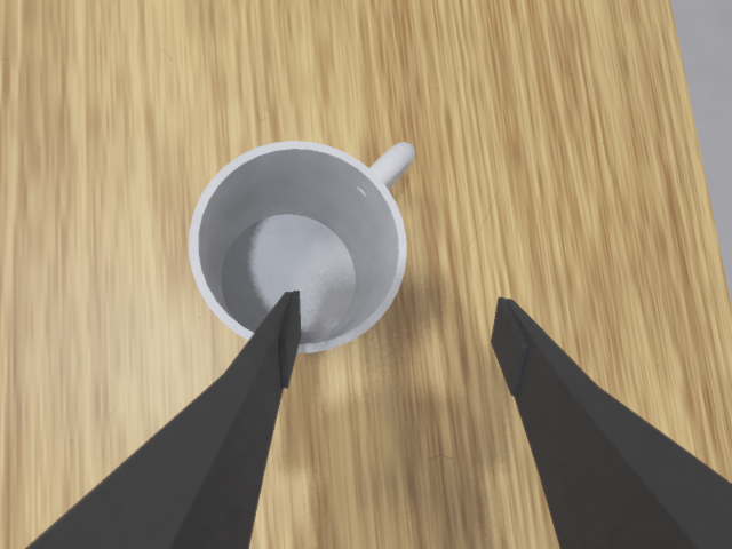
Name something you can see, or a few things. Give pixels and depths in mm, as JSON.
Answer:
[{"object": "mug", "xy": [301, 239], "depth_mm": 257}]

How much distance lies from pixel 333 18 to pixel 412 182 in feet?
0.359

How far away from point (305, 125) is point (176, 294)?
11.7cm

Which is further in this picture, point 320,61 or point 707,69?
point 707,69

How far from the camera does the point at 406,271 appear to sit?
0.890 feet

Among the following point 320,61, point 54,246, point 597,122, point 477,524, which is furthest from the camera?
point 597,122

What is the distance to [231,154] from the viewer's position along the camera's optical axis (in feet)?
0.855

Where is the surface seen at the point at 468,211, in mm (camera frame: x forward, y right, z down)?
(285, 61, -38)

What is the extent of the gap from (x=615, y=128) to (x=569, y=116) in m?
0.035

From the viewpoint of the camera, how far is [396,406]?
0.848 ft

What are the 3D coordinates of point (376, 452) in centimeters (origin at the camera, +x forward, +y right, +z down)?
(25.3, 0.6, 9.4)

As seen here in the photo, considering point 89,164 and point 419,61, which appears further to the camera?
point 419,61

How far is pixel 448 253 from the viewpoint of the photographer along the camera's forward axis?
0.913ft

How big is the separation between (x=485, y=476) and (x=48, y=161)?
11.12 inches

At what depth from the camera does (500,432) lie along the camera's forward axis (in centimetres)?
26.8

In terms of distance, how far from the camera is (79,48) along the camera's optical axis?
9.94 inches

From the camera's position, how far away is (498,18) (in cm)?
31.0

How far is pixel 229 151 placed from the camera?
261mm
